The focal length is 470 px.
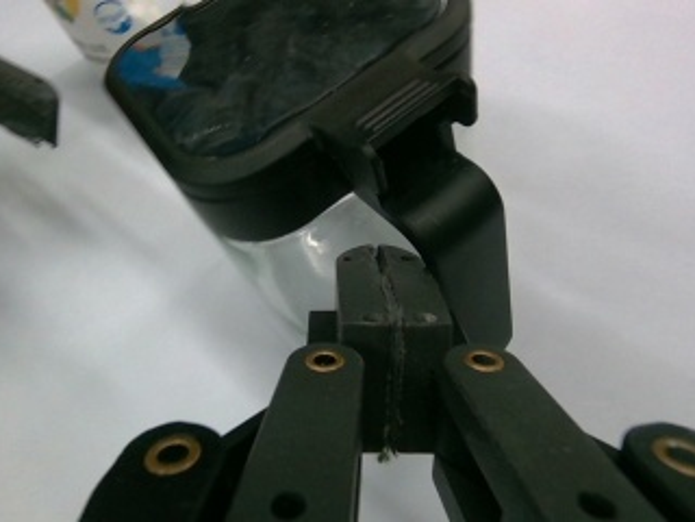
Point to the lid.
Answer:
(452,233)

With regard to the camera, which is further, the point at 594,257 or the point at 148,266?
the point at 148,266

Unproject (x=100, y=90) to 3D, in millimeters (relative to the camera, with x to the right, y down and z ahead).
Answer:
(-152, -105, 287)

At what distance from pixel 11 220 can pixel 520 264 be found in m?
0.243

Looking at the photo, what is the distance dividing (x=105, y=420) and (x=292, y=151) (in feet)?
0.410

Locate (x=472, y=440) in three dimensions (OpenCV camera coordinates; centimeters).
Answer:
(1.6, 2.3, 6.1)

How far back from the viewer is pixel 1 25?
1.260 ft

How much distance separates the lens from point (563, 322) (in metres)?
0.143

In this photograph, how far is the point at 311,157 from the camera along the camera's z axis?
0.322ft

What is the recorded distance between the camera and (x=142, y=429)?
0.512 ft

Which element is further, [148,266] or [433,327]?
[148,266]

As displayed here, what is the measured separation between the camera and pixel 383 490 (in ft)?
0.424

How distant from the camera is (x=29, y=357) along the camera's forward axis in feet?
0.605

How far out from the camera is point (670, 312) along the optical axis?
138mm

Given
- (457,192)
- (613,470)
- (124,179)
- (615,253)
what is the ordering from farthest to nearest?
(124,179)
(615,253)
(457,192)
(613,470)

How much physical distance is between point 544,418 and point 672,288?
0.362 ft

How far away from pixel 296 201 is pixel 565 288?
94 millimetres

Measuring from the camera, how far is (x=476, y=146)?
0.190m
